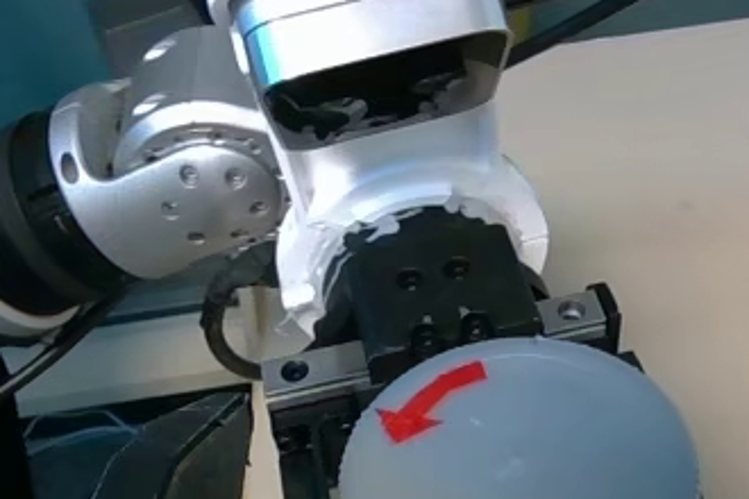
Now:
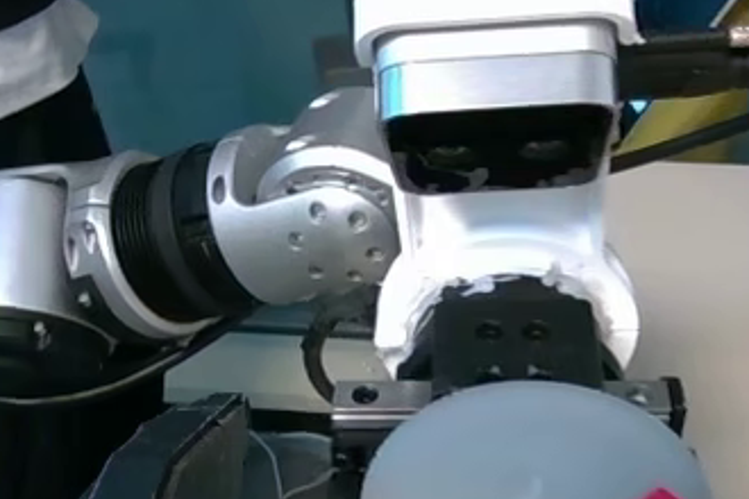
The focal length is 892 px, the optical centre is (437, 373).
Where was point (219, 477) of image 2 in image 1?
on the gripper
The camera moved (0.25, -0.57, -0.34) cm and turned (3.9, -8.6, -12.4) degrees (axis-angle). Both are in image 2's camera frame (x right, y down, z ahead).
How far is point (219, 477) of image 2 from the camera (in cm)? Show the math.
Same point in image 1: it moves with the camera, so can't triangulate
Depth ≈ 10.8 cm
